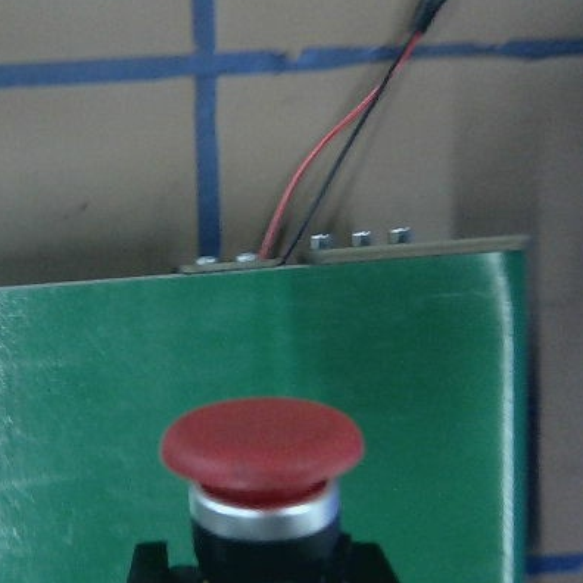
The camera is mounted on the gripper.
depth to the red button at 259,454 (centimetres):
13.3
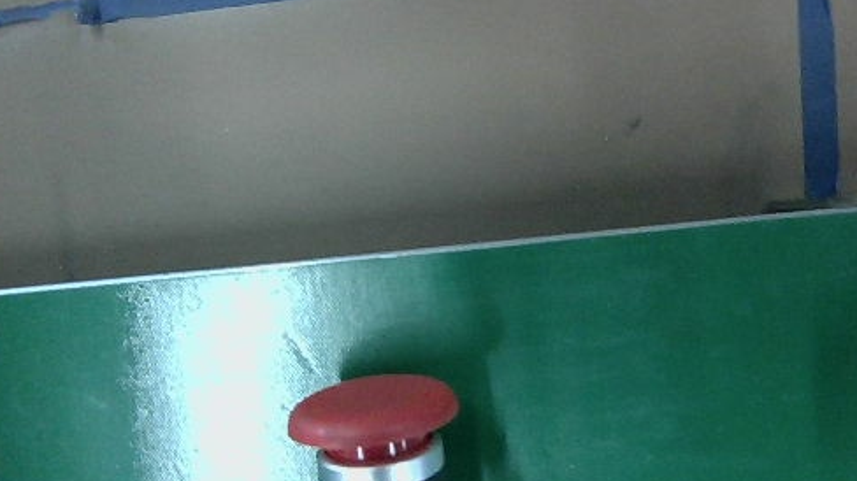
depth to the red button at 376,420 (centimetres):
18.4
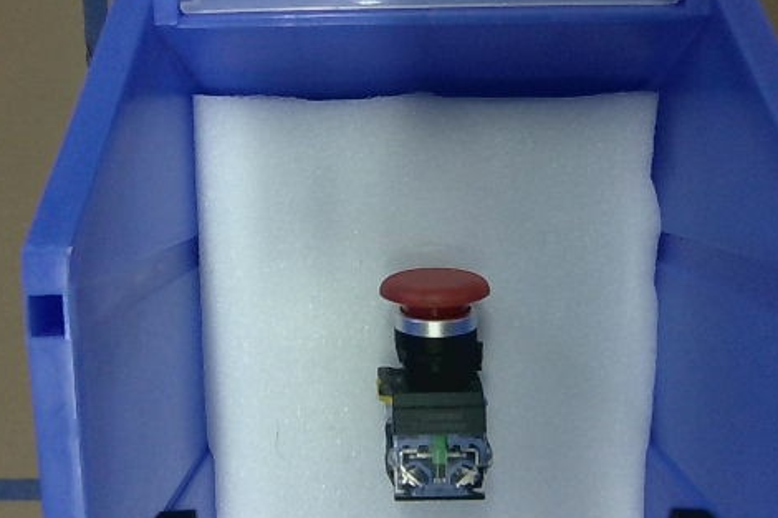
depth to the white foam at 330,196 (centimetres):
28.5
